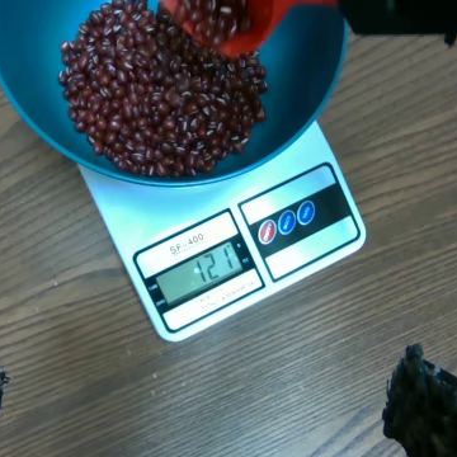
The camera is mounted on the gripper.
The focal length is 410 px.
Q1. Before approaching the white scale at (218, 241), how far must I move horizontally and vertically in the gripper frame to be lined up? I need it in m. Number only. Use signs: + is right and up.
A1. [0.011, -0.049]

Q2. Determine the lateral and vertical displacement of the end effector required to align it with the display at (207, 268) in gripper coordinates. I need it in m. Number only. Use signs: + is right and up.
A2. [0.004, -0.064]

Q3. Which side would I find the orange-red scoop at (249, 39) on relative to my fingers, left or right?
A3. right

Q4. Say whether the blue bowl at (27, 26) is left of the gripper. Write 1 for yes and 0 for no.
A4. 1

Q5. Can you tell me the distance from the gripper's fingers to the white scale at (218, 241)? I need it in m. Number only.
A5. 0.168

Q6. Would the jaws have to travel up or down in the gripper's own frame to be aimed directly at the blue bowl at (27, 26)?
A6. up

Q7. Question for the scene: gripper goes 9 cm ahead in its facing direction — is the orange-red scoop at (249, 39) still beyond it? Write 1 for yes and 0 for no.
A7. 1

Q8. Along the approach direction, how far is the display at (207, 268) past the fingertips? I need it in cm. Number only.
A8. 15.2

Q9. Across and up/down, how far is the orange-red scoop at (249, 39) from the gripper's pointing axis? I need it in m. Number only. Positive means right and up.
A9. [0.020, 0.068]

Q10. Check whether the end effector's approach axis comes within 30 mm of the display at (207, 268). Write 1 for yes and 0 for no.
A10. 0

